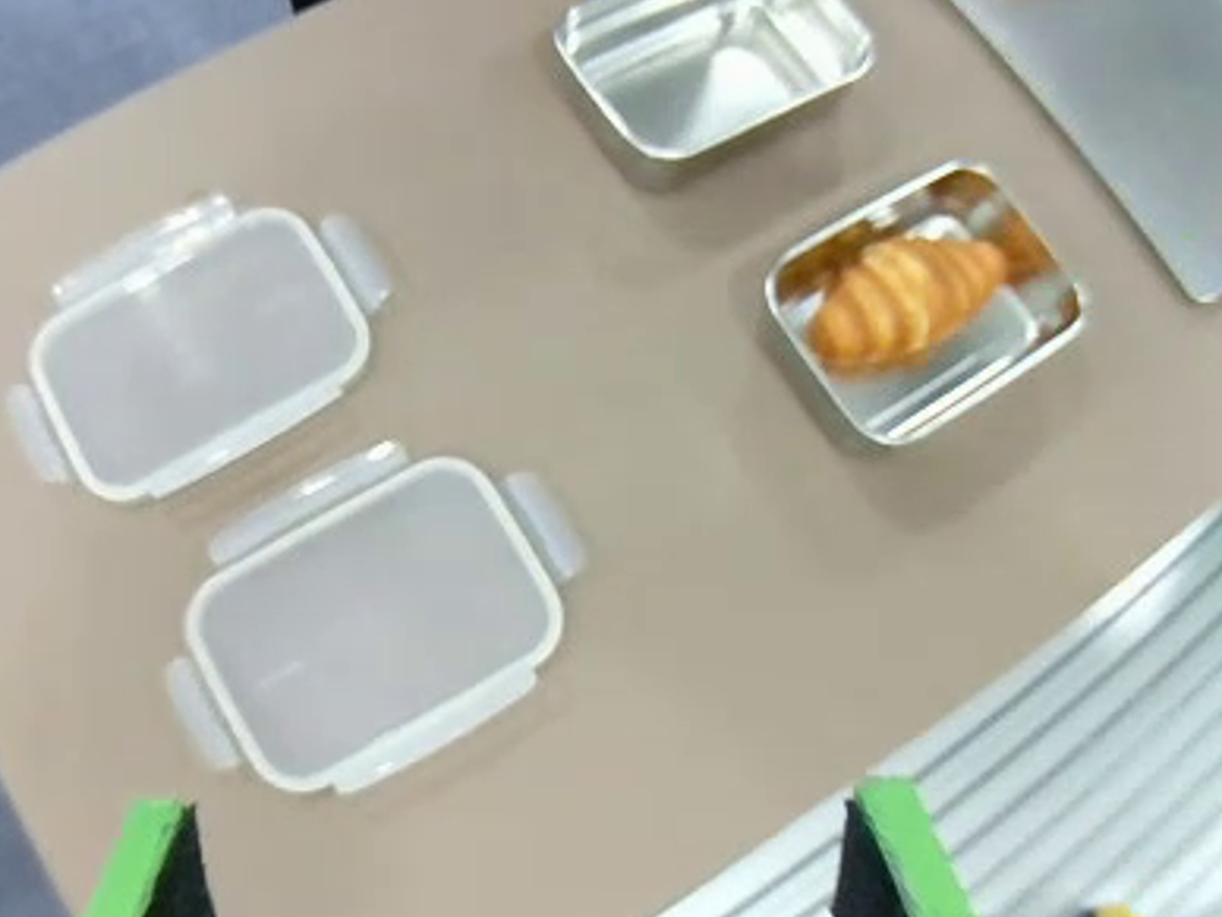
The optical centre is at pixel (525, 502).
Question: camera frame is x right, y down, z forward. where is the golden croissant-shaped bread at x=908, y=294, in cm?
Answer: (22.3, -12.1, 63.2)

